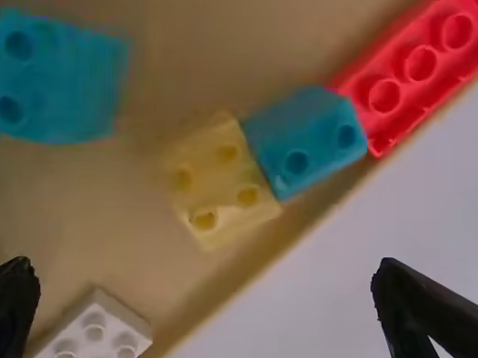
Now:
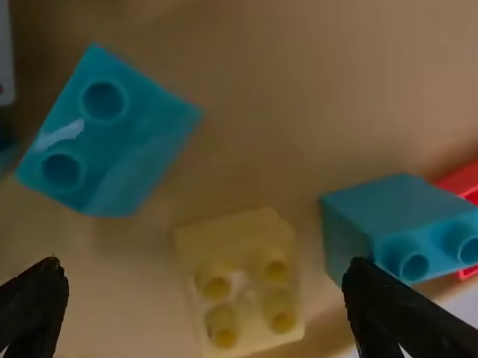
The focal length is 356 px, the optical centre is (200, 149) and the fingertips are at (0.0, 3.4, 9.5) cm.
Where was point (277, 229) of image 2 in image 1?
[222, 121]
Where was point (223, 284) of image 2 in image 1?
[186, 176]
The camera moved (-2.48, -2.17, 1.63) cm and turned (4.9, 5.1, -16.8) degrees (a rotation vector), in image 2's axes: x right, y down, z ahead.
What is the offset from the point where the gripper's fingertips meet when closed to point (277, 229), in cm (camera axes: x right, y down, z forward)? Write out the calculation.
Same point in image 1: (222, 121)
Lens distortion: small
Corrected for the turn = (222, 121) rotated by (-4.9, -5.1, 16.8) degrees = (193, 154)
Parallax in x = 193 - 277 = -84 px
Pixels from centre = 193 - 200 = -7 px
Depth = (focal length * move right - pixels from centre * move ahead) / parallax = (356 * (-2.48) - (-7) * 1.63) / (-84) = (-882.88 - (-11.41)) / (-84) = -871.47 / (-84) = 10.4 cm
Right of the camera = (x - centre x) * depth / focal length = (277 - 200) * 10.4 / 356 = 2.2 cm
Down from the camera = (y - centre y) * depth / focal length = (229 - 149) * 10.4 / 356 = 2.3 cm
From the fingertips = (right, down, depth) - fingertips = (2.2, 2.3, 10.4) - (0.0, 3.4, 9.5) = (2.2, -1.1, 0.9) cm
Would closing now pinch that exact spot? maybe
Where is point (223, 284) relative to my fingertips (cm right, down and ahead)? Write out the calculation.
Same point in image 1: (186, 176)
Lens distortion: small
Corrected for the turn = (186, 176) rotated by (-4.9, -5.1, 16.8) degrees = (142, 197)
Parallax in y = 197 - 284 = -87 px
Pixels from centre = 197 - 149 = 48 px
Depth = (focal length * move down - pixels from centre * move ahead) / parallax = (356 * (-2.17) - 48 * 1.63) / (-87) = (-772.52 - 78.24) / (-87) = -850.76 / (-87) = 9.8 cm
Right of the camera = (x - centre x) * depth / focal length = (223 - 200) * 9.8 / 356 = 0.6 cm
Down from the camera = (y - centre y) * depth / focal length = (284 - 149) * 9.8 / 356 = 3.7 cm
From the fingertips = (right, down, depth) - fingertips = (0.6, 3.7, 9.8) - (0.0, 3.4, 9.5) = (0.6, 0.3, 0.3) cm
Would closing now pinch that exact spot? yes
